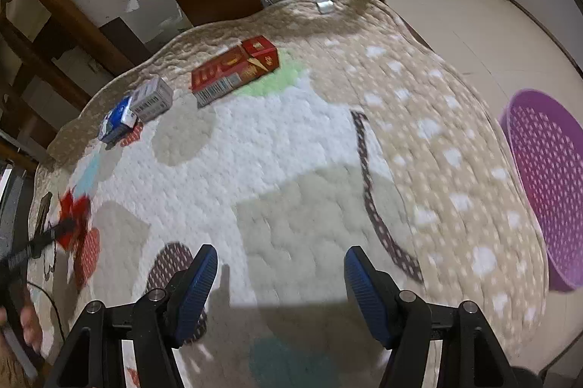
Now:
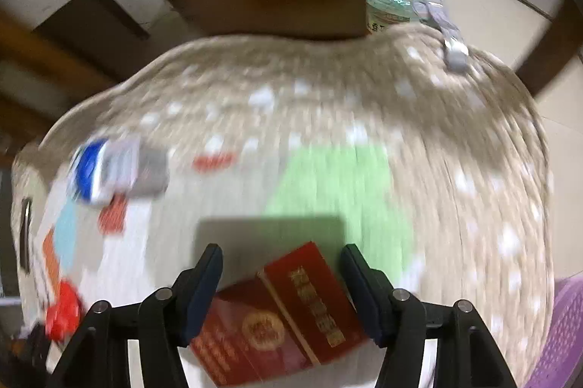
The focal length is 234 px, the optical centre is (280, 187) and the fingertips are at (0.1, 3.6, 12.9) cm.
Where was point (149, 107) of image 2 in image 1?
[163, 71]
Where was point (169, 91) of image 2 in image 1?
[174, 60]
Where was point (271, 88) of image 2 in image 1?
[227, 45]
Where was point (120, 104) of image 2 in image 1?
[145, 73]
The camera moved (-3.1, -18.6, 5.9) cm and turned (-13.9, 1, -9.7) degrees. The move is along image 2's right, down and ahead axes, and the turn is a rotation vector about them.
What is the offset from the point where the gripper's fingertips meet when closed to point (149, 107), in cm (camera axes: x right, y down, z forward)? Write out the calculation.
Match in image 1: (163, 71)
Lens distortion: too large to triangulate
Depth by eye ≈ 16.0 cm
Right of the camera ≈ -10.7 cm
Down from the camera ≈ -6.6 cm
Offset = (right, down, depth) − fingertips = (-10.7, -6.6, 16.0) − (0.1, 3.6, 12.9) = (-10.8, -10.2, 3.1) cm
Between the fingers? no
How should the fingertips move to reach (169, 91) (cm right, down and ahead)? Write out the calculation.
Match in image 1: (174, 60)
Lens distortion: too large to triangulate
Depth by eye ≈ 15.2 cm
Right of the camera ≈ -8.4 cm
Down from the camera ≈ -7.3 cm
Offset = (right, down, depth) − fingertips = (-8.4, -7.3, 15.2) − (0.1, 3.6, 12.9) = (-8.5, -10.9, 2.3) cm
Between the fingers? no
